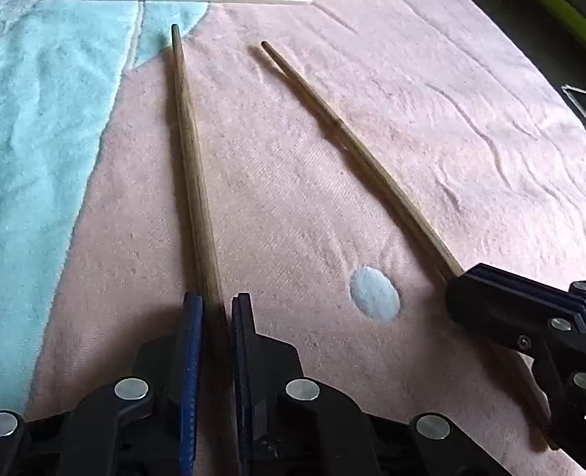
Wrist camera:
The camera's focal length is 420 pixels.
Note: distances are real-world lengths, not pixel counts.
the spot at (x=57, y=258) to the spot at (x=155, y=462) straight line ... 3.3 in
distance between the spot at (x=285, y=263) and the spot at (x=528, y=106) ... 9.5 in
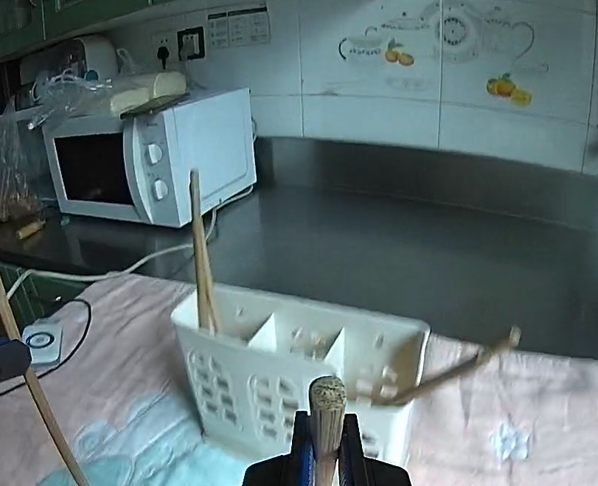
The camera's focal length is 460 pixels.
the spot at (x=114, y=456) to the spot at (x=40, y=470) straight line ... 3.4 in
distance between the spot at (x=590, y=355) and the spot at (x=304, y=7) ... 36.3 in
